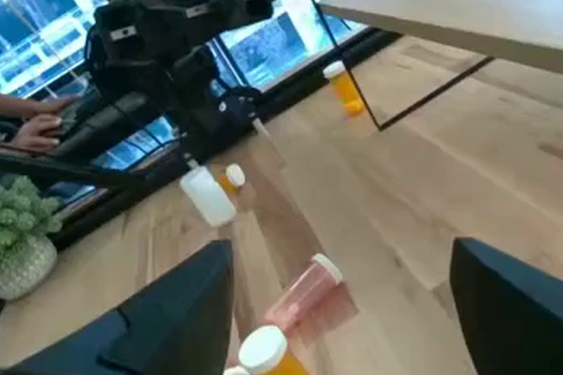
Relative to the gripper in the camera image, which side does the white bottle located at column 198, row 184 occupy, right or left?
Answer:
Left.
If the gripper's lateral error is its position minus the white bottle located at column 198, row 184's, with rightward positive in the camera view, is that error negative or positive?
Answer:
Positive.
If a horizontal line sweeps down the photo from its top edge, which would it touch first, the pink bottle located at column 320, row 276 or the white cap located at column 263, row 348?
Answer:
The pink bottle.
